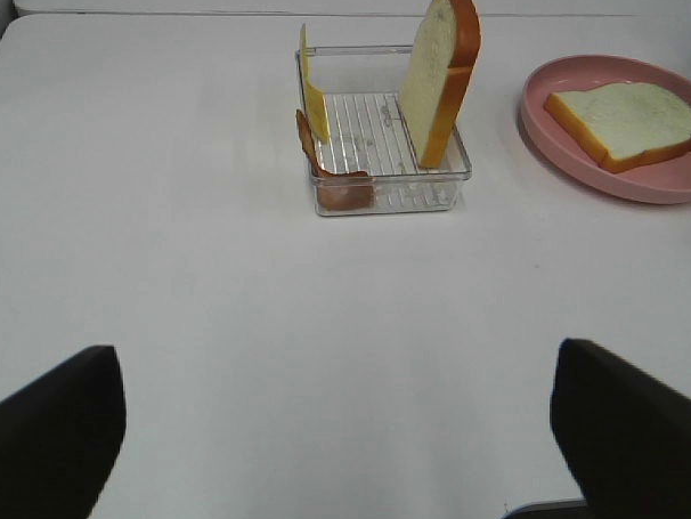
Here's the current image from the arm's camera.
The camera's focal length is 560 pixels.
- pixel (555, 123) depth estimate: 57.4 centimeters
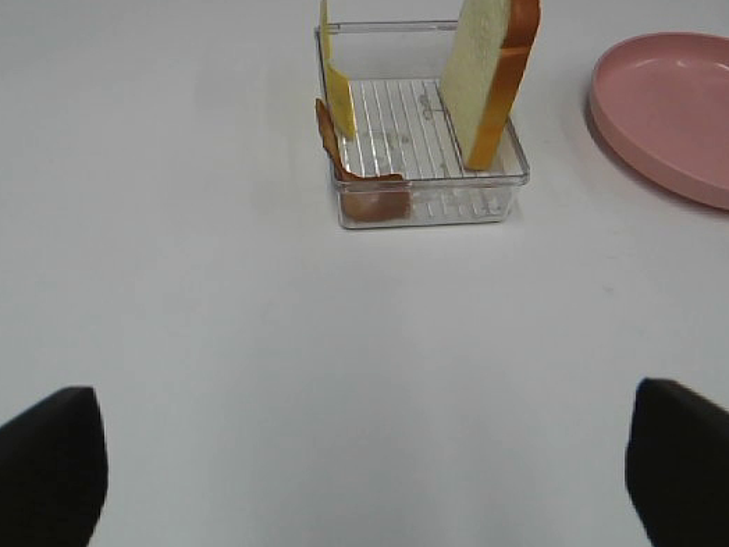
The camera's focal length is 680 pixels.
- pixel (207, 301) depth estimate: 43.6 centimeters
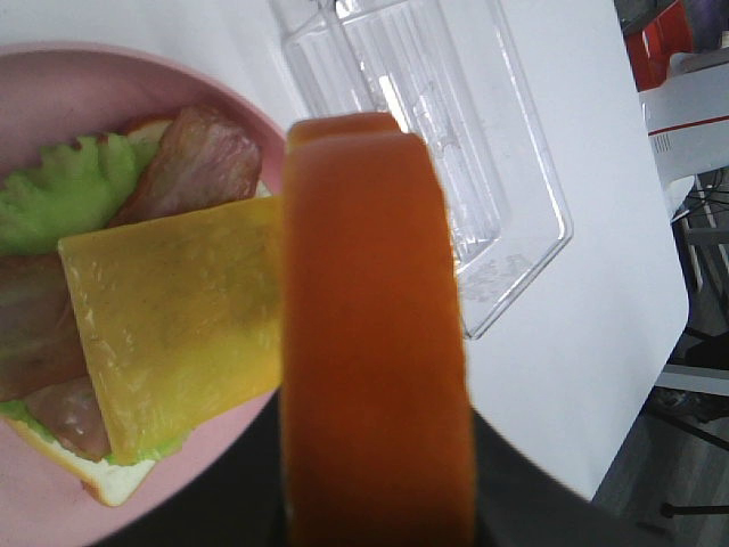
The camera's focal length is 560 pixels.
- pixel (656, 219) depth estimate: 60.1 centimeters
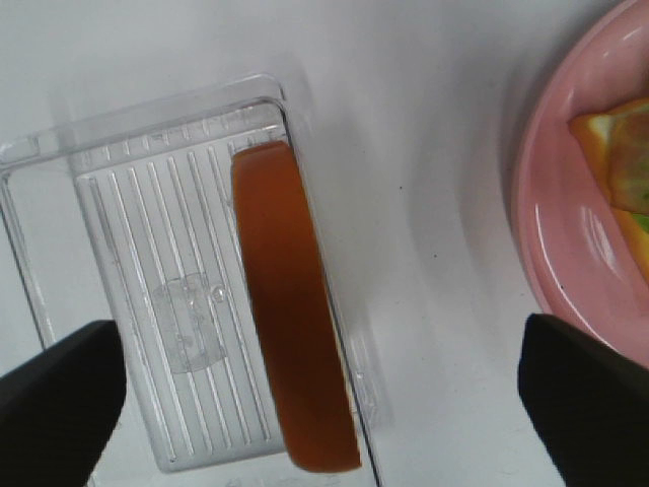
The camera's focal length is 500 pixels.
- pixel (196, 114) depth estimate: 26.2 centimeters
